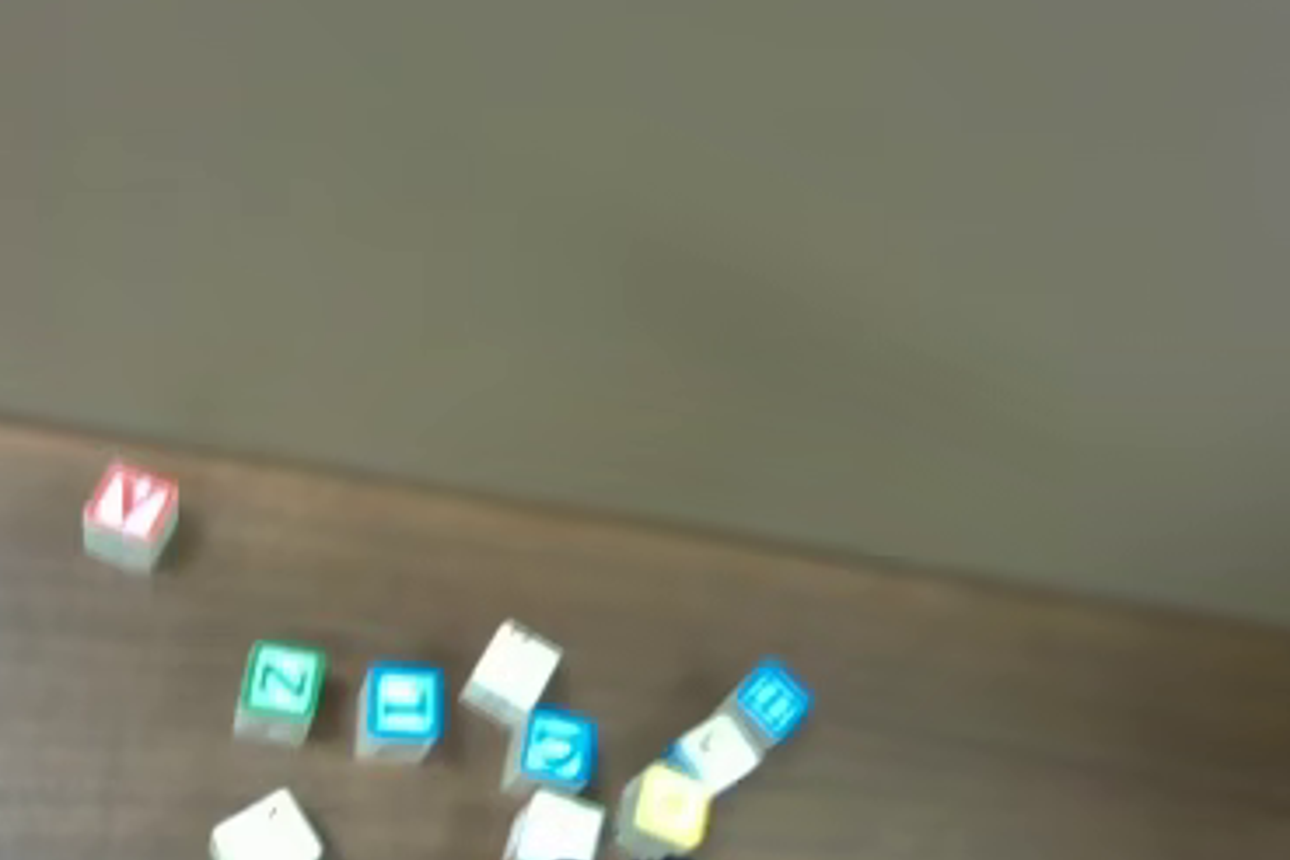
Query: Of the two upright gridlines in a rule-of-thirds overlay, which one, left or right, is closer to the cream cube at (x=263, y=847)?
Result: left
Query: If this photo were rotated 90 degrees counterclockwise, would the pale block at (x=561, y=823) be below or above the blue block at (x=770, y=700)?
Result: below
Query: Suppose the wrist-camera picture is spun 180 degrees. Of the red-edged block at (x=131, y=508) or the blue block at (x=770, y=700), which ends up closer to the image's bottom?
Result: the red-edged block
Query: Is the blue block at (x=770, y=700) the wrong answer to 'which is more to the right in this image, the blue block at (x=770, y=700) or the red-edged block at (x=131, y=508)?'
Result: no
Query: Viewed in portrait after an anticlockwise quarter-turn, does the red-edged block at (x=131, y=508) lie toward the bottom or top?
Result: bottom
